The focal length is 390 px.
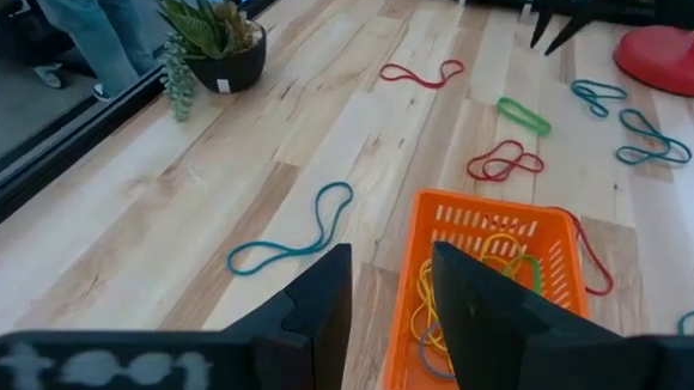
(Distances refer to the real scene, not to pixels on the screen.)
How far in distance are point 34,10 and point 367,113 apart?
225.0 cm

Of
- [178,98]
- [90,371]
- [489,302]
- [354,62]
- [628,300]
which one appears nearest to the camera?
[90,371]

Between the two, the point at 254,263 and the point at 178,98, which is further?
the point at 178,98

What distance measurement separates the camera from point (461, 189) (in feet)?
1.217

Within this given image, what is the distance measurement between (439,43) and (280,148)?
30.8 centimetres

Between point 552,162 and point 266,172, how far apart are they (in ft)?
0.965

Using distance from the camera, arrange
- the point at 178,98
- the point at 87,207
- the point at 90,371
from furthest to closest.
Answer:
the point at 178,98 > the point at 87,207 > the point at 90,371

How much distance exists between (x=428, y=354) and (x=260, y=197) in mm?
204

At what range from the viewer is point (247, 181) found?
385mm

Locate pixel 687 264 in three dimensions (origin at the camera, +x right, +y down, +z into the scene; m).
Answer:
(0.282, 0.058, 0.309)

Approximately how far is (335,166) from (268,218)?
88mm

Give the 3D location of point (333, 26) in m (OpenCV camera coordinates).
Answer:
(-0.021, -0.262, 0.602)

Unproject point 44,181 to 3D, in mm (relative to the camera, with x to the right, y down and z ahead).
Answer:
(-296, -13, 385)

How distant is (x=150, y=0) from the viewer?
287.1 centimetres

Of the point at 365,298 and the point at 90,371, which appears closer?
the point at 90,371

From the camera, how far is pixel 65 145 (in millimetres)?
402

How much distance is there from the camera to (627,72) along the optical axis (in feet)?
1.650

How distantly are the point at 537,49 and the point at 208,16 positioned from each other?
0.447m

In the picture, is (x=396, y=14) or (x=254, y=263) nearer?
(x=254, y=263)

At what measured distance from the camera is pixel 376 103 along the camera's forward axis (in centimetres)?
46.7

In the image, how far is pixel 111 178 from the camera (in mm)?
392

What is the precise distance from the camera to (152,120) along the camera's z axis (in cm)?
45.2

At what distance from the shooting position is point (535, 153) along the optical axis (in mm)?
402
